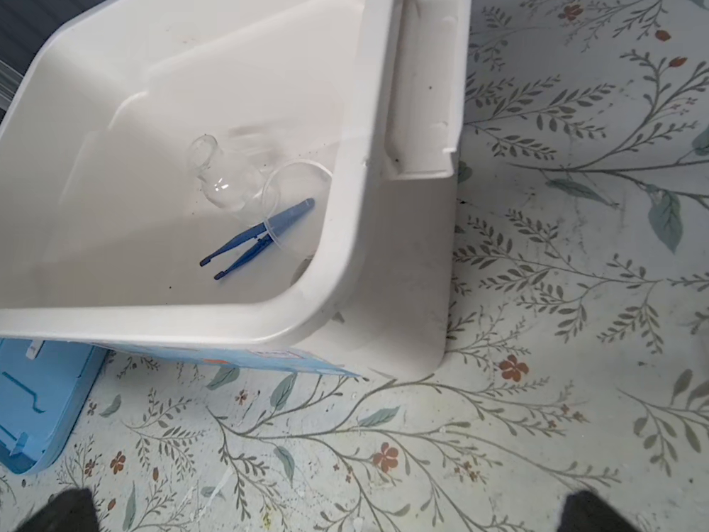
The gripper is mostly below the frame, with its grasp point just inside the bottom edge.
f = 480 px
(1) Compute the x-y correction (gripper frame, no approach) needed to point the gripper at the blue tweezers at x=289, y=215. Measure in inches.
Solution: left: 1.1, down: 2.9
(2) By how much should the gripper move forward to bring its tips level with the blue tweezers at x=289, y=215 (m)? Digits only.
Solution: 0.310
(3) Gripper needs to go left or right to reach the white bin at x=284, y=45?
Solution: left
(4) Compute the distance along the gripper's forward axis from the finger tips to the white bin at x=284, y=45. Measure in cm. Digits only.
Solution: 30.2
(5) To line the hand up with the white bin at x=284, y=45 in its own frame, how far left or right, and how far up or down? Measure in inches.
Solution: left: 1.1, up: 2.1
